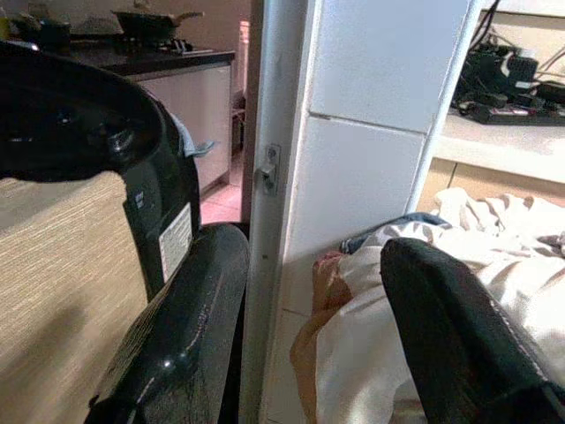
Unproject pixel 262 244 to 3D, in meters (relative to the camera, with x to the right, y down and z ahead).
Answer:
(-0.030, 0.037, 0.466)

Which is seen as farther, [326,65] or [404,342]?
[326,65]

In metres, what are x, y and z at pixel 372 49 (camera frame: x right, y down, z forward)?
(0.081, -0.153, 0.324)

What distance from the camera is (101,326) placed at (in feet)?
0.74

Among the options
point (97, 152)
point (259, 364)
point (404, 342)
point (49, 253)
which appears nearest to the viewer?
point (404, 342)

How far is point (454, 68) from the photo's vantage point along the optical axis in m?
0.31

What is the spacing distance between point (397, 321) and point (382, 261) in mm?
20

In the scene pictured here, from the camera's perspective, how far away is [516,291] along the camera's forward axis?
0.26 meters

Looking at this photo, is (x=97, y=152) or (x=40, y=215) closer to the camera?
(x=40, y=215)

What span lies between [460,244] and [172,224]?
25.6cm

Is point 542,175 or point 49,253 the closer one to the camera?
point 49,253

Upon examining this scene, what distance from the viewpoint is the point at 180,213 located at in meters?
0.33

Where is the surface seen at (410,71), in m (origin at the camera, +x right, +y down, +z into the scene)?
(0.115, -0.132, 0.324)

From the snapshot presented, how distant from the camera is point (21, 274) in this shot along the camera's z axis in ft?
0.56

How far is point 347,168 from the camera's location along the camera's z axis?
0.39m

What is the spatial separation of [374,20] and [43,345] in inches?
13.47

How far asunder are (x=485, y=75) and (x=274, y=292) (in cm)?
67.7

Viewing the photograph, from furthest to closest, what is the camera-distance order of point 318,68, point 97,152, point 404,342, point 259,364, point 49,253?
point 259,364 → point 318,68 → point 97,152 → point 49,253 → point 404,342

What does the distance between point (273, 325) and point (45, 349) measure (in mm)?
381

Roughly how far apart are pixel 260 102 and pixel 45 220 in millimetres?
245

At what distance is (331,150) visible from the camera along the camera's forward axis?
38.2 cm

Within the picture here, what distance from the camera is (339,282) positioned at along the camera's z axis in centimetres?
34.3

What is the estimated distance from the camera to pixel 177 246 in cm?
32.8
